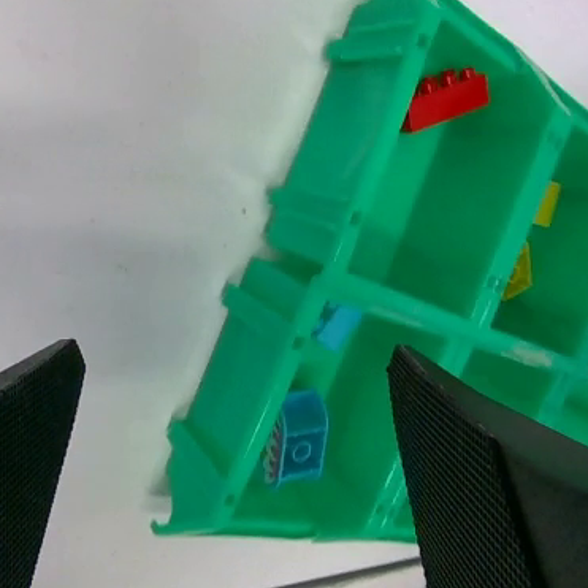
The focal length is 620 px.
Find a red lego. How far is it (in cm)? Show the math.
Pixel: (446, 99)
Edges: (433, 74), (449, 119)
Apparent span = sqrt((449 - 433)**2 + (119 - 74)**2) = 48 px
Actual span ~ 2.8 cm
Depth = focal length * actual span / apparent span = 620 * 2.8 / 48 = 36.2 cm
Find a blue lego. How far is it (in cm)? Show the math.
Pixel: (300, 441)
Edges: (292, 481), (303, 391)
Apparent span = sqrt((303 - 292)**2 + (481 - 391)**2) = 91 px
Actual span ~ 5.6 cm
Depth = focal length * actual span / apparent span = 620 * 5.6 / 91 = 38.2 cm
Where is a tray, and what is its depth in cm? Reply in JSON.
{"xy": [387, 298], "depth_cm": 31.8}
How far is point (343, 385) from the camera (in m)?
0.423
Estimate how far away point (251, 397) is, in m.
0.323
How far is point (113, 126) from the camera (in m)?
0.308
